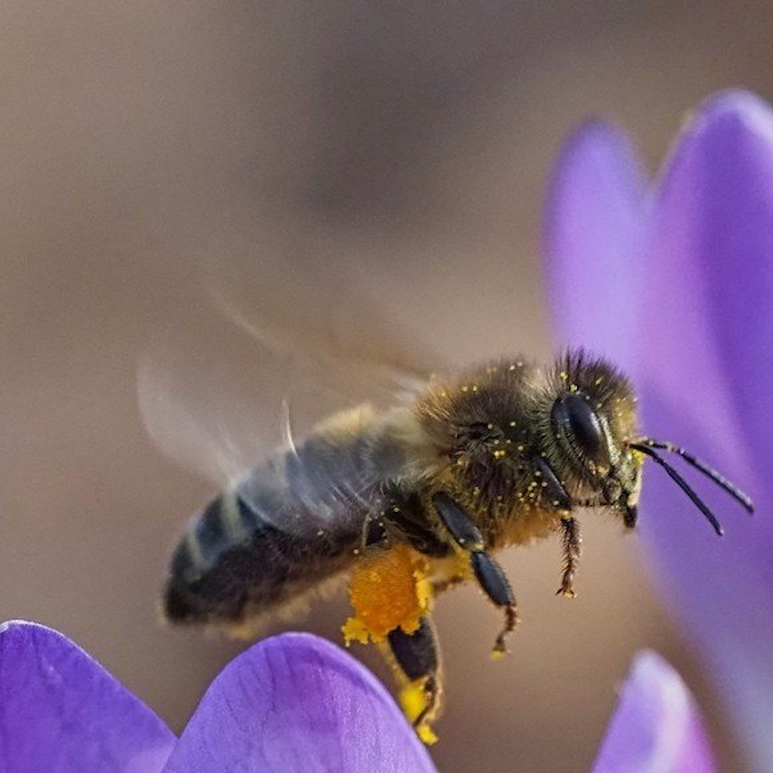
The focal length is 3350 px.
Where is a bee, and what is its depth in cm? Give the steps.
Pixel: (425, 505)
Opposite edges: (161, 601), (671, 443)
Span in pixels = sqrt((671 - 161)^2 + (601 - 443)^2) = 534 px
True span: about 1.4 cm
Depth = focal length * true span / span in pixels = 3350 * 1.4 / 534 = 8.8 cm
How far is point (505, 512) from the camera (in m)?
0.088
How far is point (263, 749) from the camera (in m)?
0.071
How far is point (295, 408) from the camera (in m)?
0.090
